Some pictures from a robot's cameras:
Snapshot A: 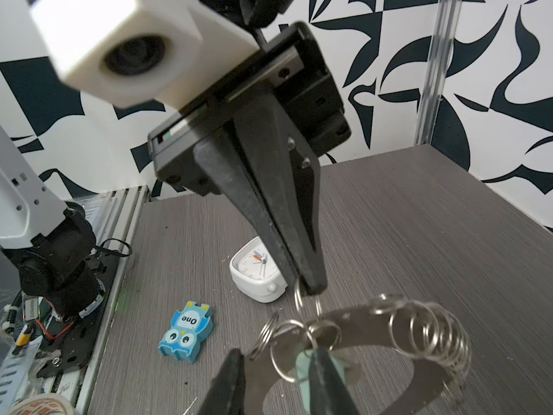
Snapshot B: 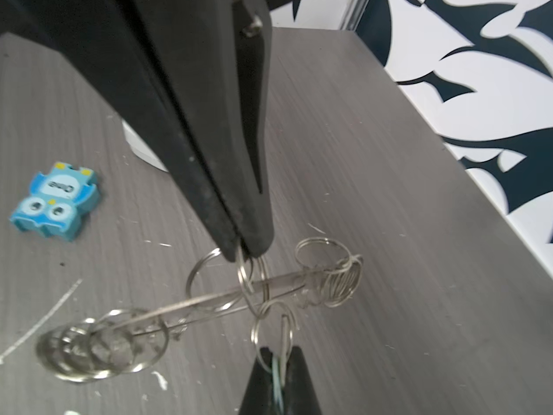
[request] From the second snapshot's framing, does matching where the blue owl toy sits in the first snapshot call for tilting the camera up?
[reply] yes
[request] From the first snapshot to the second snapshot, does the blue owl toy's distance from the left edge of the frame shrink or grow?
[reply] shrink
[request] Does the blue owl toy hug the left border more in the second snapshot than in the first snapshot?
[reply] yes
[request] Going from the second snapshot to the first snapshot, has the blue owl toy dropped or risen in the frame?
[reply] dropped
